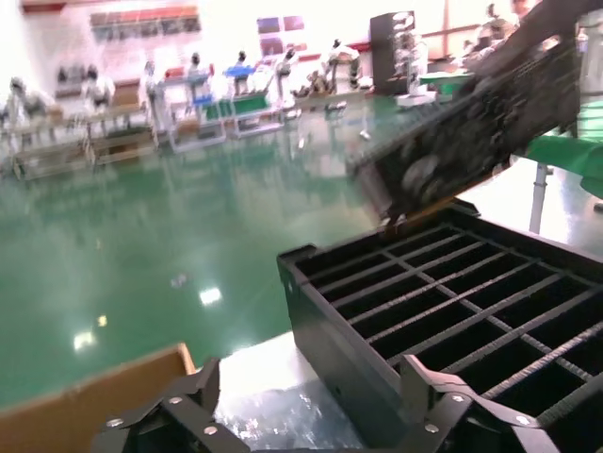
Q1. how far away is the bag at (283, 415) from the camera in this shot
Use meters. Reply in plain English.
A1. It's 0.48 meters away.

Q2. Verify: the spot at pixel (185, 278) has smaller depth from the camera than the slotted container at (452, 302). Answer yes or no.
A2. No.

Q3. The spot at pixel (155, 233) is how far from the camera, in meters? Reply in plain English.
A3. It's about 3.11 meters away.

Q4. Estimate the distance between the camera and the spot at pixel (439, 50). Use meters. Reply in plain English.
A4. The depth is 6.86 meters.

Q5. Determine whether the spot at pixel (140, 83) is positioned farther from the camera than the spot at pixel (463, 362). Answer yes or no.
A5. Yes.

Q6. Do you think the spot at pixel (154, 22) or the spot at pixel (351, 331) is closer to the camera? Reply in plain English.
A6. The spot at pixel (351, 331), it seems.

Q7. The slotted container at (452, 302) and the spot at pixel (463, 362): distance, in meters? Reply in plain English.
A7. That's roughly 0.09 meters.

